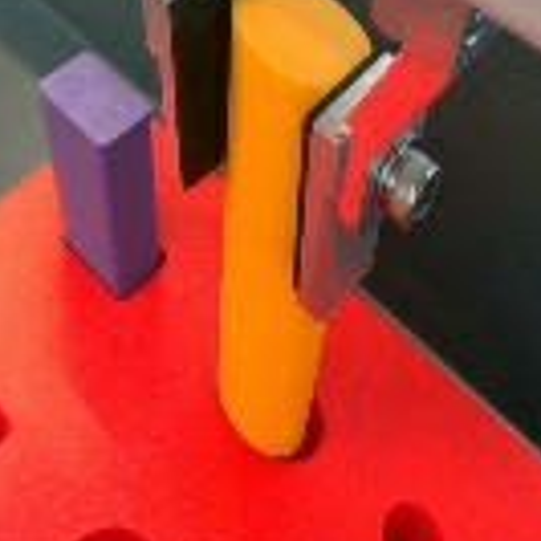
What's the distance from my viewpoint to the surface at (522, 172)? About 24.5 cm.
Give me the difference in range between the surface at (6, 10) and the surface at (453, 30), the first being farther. About 29.4 cm.
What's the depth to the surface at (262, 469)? About 19.2 cm.
